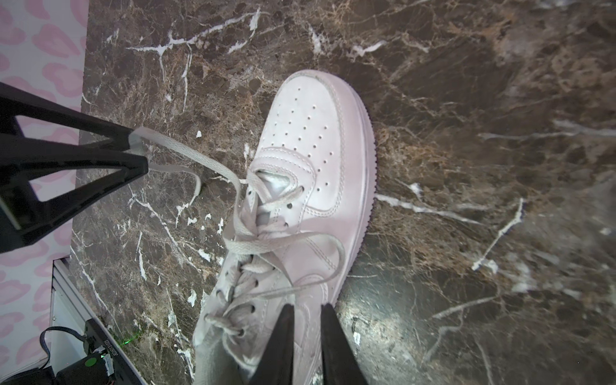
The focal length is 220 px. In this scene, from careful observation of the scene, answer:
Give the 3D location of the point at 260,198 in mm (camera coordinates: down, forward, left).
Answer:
(4, 148, 32)

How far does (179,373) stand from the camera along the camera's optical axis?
328mm

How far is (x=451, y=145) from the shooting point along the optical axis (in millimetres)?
160

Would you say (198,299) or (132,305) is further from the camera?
(132,305)

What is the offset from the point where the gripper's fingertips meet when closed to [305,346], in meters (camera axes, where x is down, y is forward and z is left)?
(0.047, 0.051, 0.000)

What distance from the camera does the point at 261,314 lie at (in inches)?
5.26

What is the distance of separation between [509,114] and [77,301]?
801 mm

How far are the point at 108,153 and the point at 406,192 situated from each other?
21.6 centimetres

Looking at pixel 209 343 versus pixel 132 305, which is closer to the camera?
pixel 209 343

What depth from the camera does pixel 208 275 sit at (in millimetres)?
289

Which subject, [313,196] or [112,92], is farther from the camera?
[112,92]

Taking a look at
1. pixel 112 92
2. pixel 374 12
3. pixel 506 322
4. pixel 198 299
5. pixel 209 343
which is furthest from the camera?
pixel 112 92

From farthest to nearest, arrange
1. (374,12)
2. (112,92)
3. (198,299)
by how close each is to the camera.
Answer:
(112,92)
(198,299)
(374,12)

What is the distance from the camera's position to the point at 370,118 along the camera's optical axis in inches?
7.31

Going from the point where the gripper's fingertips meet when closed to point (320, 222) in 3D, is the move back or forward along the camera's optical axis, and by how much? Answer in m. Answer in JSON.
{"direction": "forward", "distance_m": 0.057}

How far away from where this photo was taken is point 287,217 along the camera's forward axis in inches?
5.79

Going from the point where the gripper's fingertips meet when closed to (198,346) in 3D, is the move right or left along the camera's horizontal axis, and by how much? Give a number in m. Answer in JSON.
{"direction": "left", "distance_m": 0.067}

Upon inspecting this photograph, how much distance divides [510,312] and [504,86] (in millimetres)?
146

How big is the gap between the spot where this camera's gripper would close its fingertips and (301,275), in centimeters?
5.1

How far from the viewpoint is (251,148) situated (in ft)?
0.806

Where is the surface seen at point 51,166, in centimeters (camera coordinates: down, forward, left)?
(-1.4, 12.0, 14.3)

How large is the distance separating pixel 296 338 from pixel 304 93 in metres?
0.157

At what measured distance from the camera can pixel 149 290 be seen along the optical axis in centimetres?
35.6

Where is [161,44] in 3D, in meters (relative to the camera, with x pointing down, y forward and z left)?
(-0.203, 0.313, 0.212)

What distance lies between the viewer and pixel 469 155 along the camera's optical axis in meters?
0.156

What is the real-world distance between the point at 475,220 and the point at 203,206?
0.954 feet

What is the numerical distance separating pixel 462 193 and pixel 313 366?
0.513 ft
